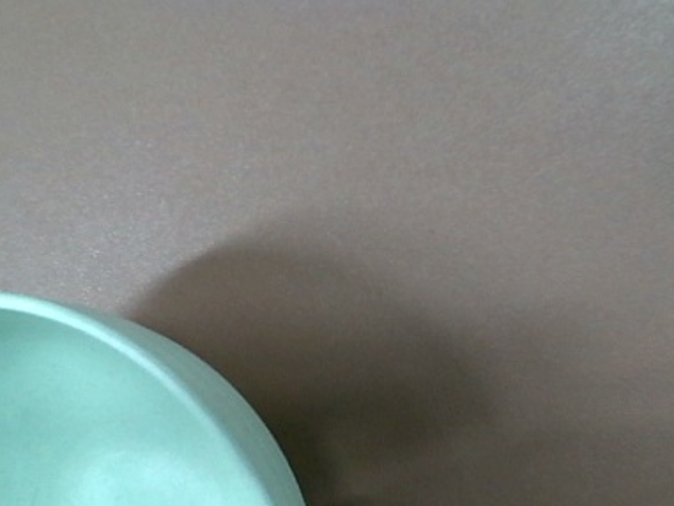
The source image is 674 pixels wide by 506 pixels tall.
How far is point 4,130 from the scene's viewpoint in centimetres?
20.8

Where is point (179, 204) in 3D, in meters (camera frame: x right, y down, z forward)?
(-0.044, -0.013, 0.195)

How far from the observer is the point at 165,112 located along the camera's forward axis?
19.4 cm

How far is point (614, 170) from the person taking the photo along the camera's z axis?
0.537 feet

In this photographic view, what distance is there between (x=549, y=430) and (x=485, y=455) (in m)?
0.018

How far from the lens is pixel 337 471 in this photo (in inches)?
7.51

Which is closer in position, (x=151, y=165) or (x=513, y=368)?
(x=513, y=368)

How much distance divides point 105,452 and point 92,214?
0.225 feet

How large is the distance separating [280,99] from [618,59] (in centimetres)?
8.4

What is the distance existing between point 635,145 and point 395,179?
58 mm

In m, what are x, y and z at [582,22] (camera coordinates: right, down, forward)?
(0.058, -0.054, 0.163)

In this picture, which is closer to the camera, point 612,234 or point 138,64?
point 612,234

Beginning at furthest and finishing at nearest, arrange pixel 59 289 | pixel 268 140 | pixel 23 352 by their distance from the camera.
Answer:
pixel 59 289 > pixel 268 140 > pixel 23 352

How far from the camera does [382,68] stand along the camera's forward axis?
0.176m

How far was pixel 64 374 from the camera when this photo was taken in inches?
6.70

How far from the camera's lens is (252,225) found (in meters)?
0.190

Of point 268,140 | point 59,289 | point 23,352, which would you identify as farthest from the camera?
point 59,289

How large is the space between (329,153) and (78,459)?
10.5cm

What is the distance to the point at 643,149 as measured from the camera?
0.162 meters

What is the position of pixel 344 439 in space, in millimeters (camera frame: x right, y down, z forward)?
(2, 53, 189)

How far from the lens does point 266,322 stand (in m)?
0.192
